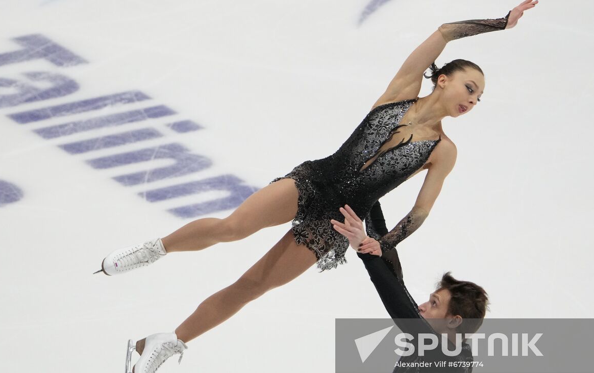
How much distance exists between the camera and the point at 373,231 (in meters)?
8.00

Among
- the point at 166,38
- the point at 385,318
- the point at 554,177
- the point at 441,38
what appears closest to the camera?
the point at 441,38

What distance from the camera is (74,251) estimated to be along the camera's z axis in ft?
32.1

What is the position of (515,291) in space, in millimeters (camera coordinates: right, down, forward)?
(1202, 577, 9534)

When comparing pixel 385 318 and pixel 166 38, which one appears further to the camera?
pixel 166 38

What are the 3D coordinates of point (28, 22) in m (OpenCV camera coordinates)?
(-2.08, -1.27, 13.43)

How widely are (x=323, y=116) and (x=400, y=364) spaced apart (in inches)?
187

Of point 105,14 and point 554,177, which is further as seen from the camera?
point 105,14

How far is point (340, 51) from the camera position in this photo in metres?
13.1

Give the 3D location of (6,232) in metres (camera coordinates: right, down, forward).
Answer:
(-1.66, 0.27, 9.92)

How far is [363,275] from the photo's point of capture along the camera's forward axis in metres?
9.78

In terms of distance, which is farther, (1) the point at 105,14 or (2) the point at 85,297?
(1) the point at 105,14

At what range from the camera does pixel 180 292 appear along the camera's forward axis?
30.8 feet

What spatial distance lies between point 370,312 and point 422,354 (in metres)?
2.39

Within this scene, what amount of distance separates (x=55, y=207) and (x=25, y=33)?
3294 millimetres

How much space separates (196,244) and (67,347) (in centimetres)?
132

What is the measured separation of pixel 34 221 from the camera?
10.1m

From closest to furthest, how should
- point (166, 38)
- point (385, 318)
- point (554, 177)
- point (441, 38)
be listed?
point (441, 38) < point (385, 318) < point (554, 177) < point (166, 38)

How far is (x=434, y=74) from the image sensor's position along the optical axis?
26.6ft

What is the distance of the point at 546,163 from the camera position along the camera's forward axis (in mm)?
11302

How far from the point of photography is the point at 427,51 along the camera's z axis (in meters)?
7.87

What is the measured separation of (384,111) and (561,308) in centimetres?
201

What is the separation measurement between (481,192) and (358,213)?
2.92m
